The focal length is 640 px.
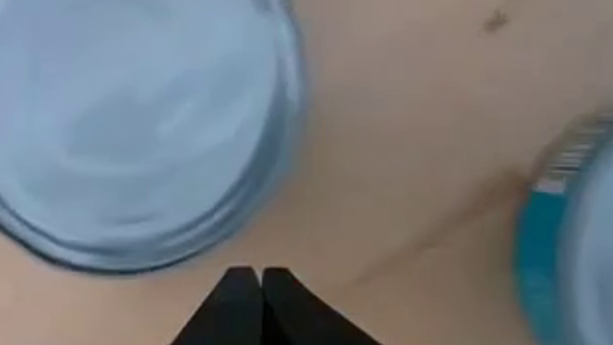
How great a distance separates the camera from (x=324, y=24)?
17.0 cm

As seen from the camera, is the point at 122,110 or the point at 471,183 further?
the point at 471,183

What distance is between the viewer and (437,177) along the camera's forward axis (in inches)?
6.77

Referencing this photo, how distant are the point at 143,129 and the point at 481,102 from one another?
8.5 cm

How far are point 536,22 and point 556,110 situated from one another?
22 millimetres

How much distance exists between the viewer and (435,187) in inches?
6.77

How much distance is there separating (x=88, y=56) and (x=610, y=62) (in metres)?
0.125

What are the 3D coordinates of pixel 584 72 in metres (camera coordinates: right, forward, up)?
(0.066, 0.172, 0.024)

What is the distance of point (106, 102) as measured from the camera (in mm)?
140

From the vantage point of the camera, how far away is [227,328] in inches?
3.09

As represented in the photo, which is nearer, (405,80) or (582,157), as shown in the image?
(582,157)

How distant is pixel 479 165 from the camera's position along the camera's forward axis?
0.564 ft

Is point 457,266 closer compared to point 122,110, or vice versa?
point 122,110

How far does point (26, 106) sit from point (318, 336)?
0.095m

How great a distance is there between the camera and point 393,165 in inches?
6.75

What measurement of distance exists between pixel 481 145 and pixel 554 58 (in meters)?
0.027

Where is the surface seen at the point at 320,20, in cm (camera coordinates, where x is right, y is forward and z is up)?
(0.3, 17.0, 3.9)

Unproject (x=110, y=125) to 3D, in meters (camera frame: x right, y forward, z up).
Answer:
(-0.045, 0.141, 0.011)

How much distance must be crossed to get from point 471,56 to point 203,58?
0.069 m

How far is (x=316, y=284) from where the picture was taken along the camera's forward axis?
0.172 metres

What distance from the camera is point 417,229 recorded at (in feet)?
0.565
